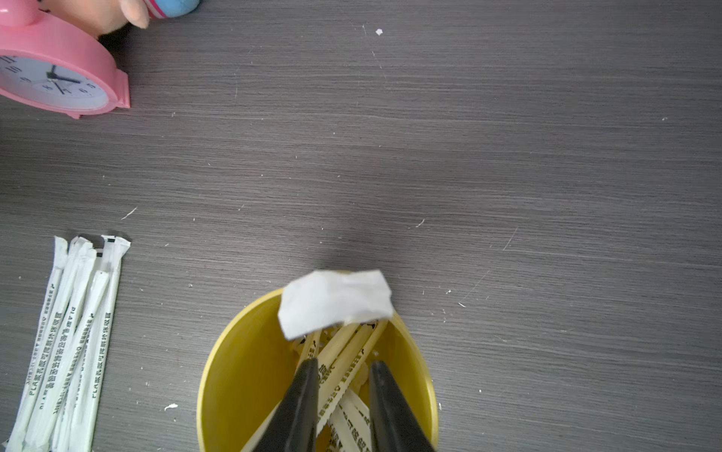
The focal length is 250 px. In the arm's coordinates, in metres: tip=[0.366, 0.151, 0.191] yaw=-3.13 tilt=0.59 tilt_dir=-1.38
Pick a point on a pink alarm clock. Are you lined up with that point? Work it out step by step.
Pink alarm clock: at (61, 74)
Going straight down, the gripper lands at: (368, 299)
Error right in the image: about -0.297 m
Error up in the image: about 0.207 m
Image right, in the arm's axes = (cos(yaw), sin(yaw)) = (cos(-3.13), sin(-3.13)) = (-1.000, -0.012)
Image up, in the arm's axes = (-sin(yaw), cos(yaw)) = (0.012, -1.000)
Move = error right * image right + error up * image up = -0.297 * (-1.000, -0.012) + 0.207 * (0.012, -1.000) = (0.299, -0.203) m
Target = tip + move = (0.366, 0.151) + (0.299, -0.203) = (0.665, -0.052) m
Length of the move = sqrt(0.299^2 + (-0.203)^2) = 0.361 m
Lined up (within 0.02 m)? 0.361 >= 0.02, so no
